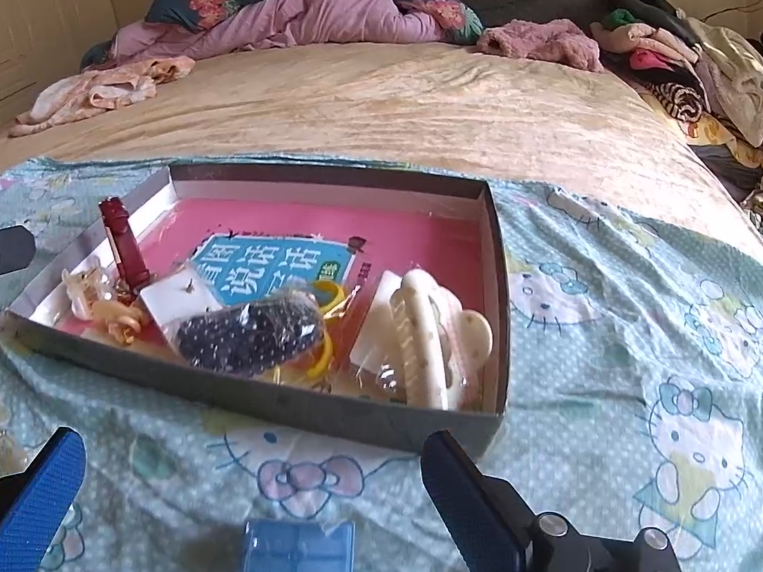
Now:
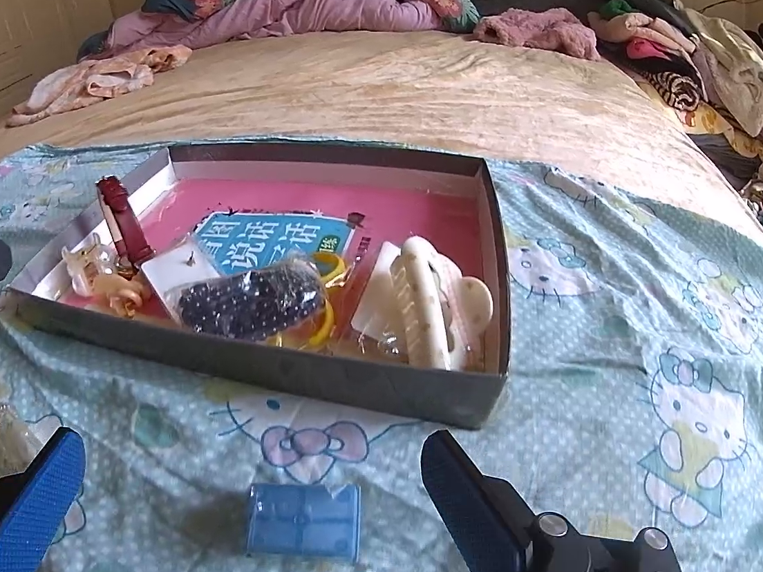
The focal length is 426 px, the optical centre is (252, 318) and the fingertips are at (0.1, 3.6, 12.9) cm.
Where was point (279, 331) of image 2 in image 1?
[277, 364]
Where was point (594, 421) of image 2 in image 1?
[590, 454]
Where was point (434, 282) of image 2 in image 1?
[433, 316]
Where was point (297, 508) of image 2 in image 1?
[291, 545]
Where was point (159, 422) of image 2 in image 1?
[157, 453]
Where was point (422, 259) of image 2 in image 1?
[422, 293]
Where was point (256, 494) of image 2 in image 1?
[251, 530]
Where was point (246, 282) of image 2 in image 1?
[244, 315]
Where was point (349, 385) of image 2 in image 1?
[346, 420]
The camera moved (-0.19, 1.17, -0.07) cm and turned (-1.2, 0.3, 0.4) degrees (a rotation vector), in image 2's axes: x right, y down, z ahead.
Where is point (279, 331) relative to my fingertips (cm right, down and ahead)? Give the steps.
Same point in image 1: (277, 364)
Lens distortion: small
Without the rotation = (277, 364) rotated by (1.2, -0.3, -0.4) degrees = (275, 355)
Shift in y = 355 - 331 = 24 px
Pixels from centre = 355 - 318 = 37 px
Depth = (focal length * move down - pixels from centre * move ahead) / shift = (426 * 1.17 - 37 * (-0.07)) / 24 = (498.42 - (-2.59)) / 24 = 501.01 / 24 = 20.9 cm
Right of the camera = (x - centre x) * depth / focal length = (279 - 252) * 20.9 / 426 = 1.3 cm
Down from the camera = (y - centre y) * depth / focal length = (331 - 318) * 20.9 / 426 = 0.6 cm
From the fingertips = (right, down, depth) - fingertips = (1.3, 0.6, 20.9) - (0.1, 3.6, 12.9) = (1.2, -3.0, 8.0) cm
Would closing now pinch that exact spot? no
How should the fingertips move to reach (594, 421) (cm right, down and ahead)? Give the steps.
Same point in image 1: (590, 454)
Lens distortion: too large to triangulate
Depth by eye: about 15.4 cm
Right of the camera: about 16.8 cm
Down from the camera: about 5.1 cm
From the fingertips = (right, down, depth) - fingertips = (16.8, 5.1, 15.4) - (0.1, 3.6, 12.9) = (16.7, 1.5, 2.5) cm
Would closing now pinch that exact spot? no
